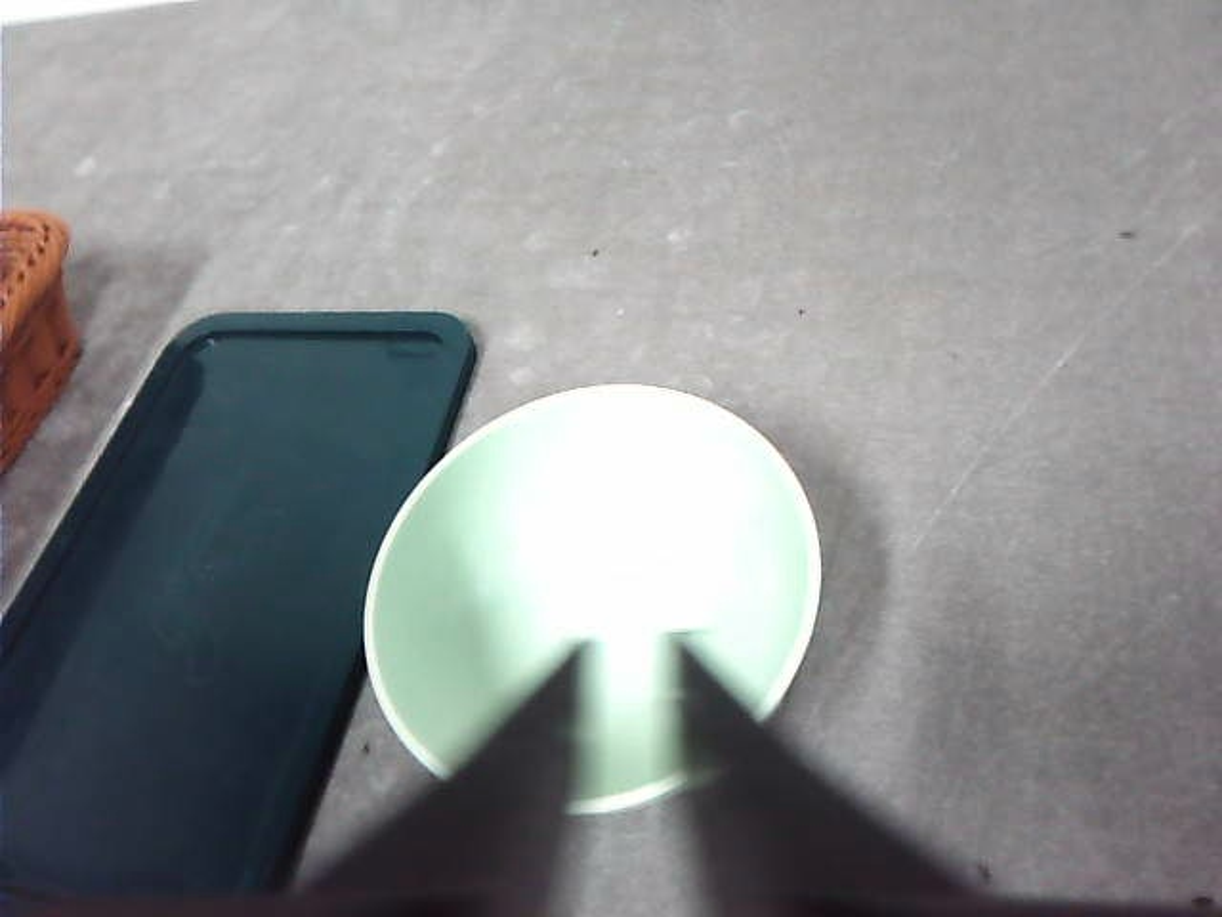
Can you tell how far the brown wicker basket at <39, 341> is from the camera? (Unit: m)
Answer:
0.402 m
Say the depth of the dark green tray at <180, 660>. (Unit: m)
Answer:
0.323 m
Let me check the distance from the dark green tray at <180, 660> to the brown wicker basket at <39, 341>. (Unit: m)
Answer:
0.185 m
